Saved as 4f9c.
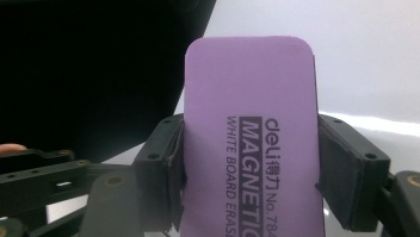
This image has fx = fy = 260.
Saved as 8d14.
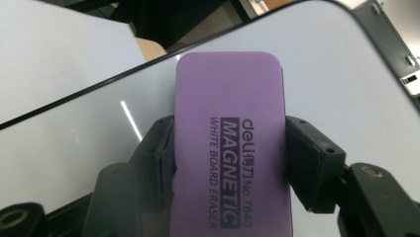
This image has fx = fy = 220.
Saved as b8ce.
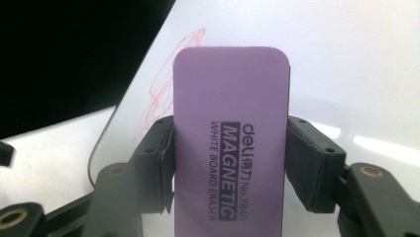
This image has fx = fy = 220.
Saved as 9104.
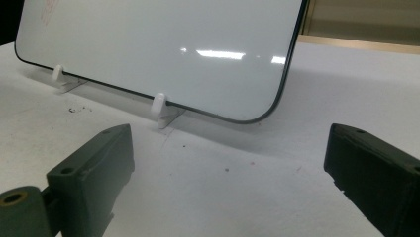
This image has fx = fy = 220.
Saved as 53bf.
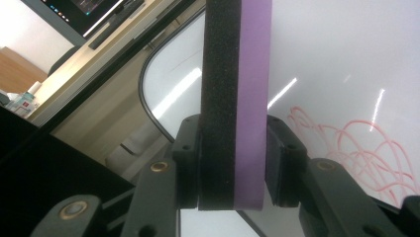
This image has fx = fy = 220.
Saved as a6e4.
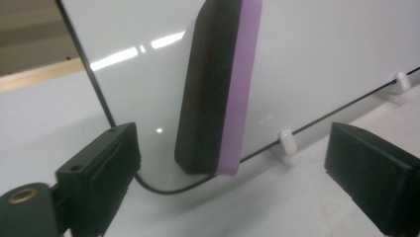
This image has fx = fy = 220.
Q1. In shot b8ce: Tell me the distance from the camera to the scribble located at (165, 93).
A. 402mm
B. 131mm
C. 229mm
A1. C. 229mm

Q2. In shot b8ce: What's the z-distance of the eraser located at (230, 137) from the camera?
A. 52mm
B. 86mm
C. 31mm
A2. B. 86mm

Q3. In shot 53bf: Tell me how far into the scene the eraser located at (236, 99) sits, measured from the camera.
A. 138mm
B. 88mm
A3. B. 88mm

